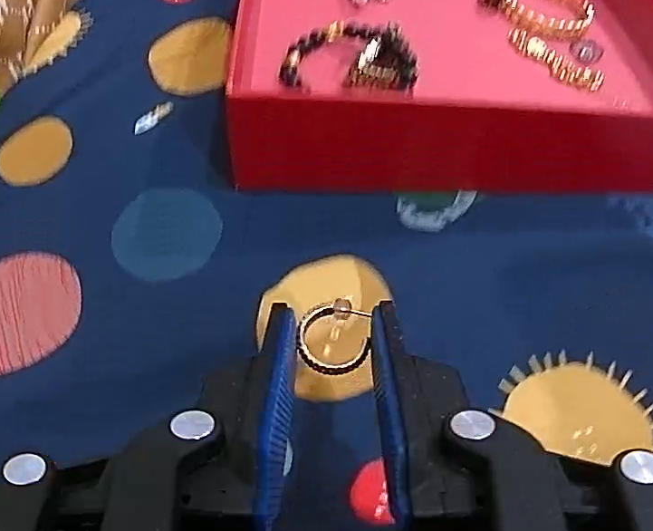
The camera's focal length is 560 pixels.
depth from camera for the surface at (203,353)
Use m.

0.173 metres

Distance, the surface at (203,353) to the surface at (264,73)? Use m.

0.137 metres

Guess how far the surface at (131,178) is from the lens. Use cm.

21.0 centimetres

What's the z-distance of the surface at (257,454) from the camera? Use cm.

7.5 centimetres

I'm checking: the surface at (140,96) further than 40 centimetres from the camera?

Nope

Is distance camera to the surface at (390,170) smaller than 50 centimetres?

Yep

